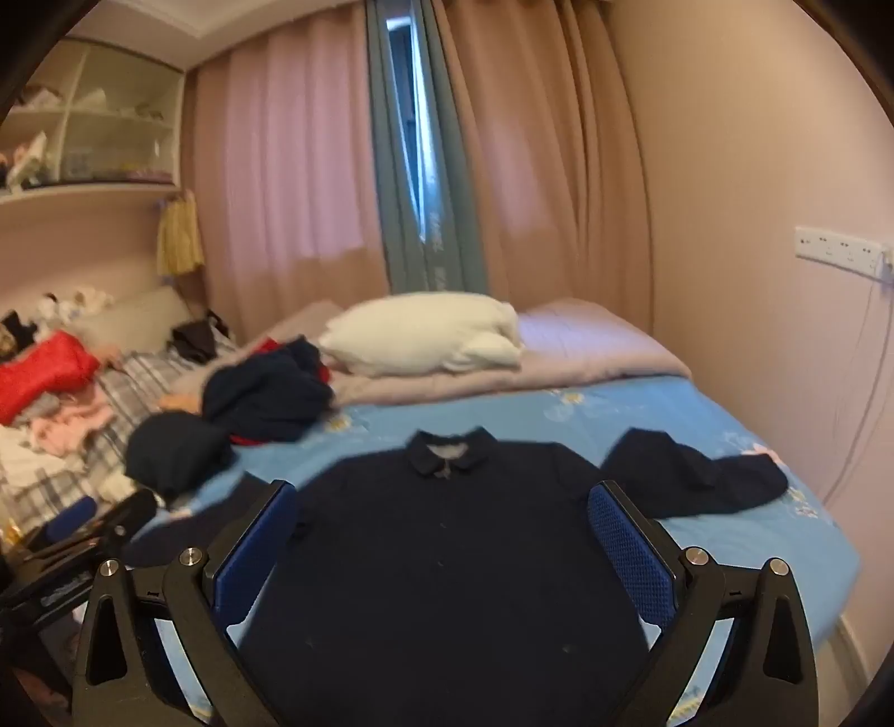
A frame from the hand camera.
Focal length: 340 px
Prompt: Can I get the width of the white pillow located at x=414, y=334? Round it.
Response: Probably around 21 cm.

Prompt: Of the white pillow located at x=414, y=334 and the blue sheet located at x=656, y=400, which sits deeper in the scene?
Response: the white pillow

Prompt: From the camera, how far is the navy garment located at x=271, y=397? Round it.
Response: The depth is 74 cm.

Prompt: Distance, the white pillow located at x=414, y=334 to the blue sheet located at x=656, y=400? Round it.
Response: About 57 cm.

